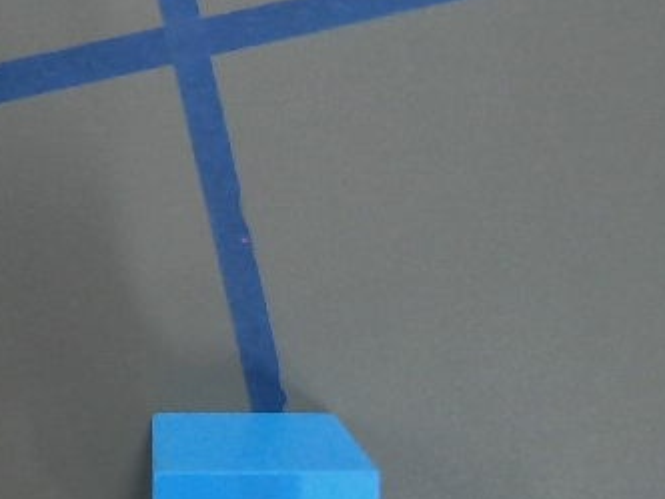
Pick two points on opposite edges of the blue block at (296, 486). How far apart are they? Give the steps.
True span ≈ 4.8 cm
Edge pixels: (153, 486), (377, 486)
Span in pixels = 377 − 153 = 224 px
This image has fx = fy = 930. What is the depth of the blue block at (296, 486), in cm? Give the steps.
Distance = focal length × true span ÷ span in pixels = 930 × 4.8 ÷ 224 = 19.9 cm
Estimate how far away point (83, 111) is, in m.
0.240
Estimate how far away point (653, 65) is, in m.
0.250
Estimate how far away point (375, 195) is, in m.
0.247
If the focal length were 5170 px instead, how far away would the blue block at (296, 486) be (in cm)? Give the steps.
Distance = focal length × true span ÷ span in pixels = 5170 × 4.8 ÷ 224 = 110.8 cm
